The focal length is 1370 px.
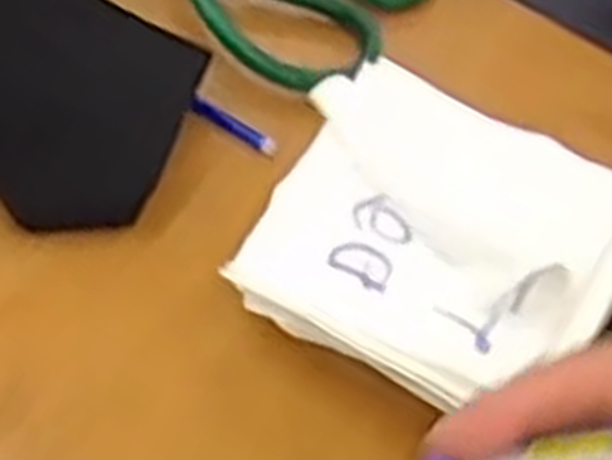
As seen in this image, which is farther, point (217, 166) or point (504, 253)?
point (217, 166)

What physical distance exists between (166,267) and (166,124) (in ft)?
0.186

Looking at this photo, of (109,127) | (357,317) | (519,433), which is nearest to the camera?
(519,433)

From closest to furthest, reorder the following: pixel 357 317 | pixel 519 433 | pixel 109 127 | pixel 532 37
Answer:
pixel 519 433, pixel 357 317, pixel 109 127, pixel 532 37

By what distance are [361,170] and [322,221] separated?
0.022m

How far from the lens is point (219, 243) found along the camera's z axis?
1.574ft

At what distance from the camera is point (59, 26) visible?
502 millimetres

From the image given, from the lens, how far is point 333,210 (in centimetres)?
44.7

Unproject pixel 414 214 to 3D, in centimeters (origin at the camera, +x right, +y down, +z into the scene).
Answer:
(3.5, -0.5, 44.5)

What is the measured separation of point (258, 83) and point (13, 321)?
0.132 meters

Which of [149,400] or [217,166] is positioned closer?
[149,400]

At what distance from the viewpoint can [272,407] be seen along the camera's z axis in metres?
0.445

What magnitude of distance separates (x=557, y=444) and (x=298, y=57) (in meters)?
0.256

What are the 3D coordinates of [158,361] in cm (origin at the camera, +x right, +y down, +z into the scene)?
(-4.9, 4.4, 45.6)

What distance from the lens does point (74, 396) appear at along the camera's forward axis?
17.77 inches

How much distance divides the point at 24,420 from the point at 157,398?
0.146 ft

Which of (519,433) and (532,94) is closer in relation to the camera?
(519,433)

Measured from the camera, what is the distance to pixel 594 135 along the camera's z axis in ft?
1.719

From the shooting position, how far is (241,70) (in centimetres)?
52.3

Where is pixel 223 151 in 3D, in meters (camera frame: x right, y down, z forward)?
(-0.031, -0.029, 0.505)

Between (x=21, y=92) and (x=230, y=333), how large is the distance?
0.118 m

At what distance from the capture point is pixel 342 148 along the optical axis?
0.454m

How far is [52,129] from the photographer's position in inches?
19.17
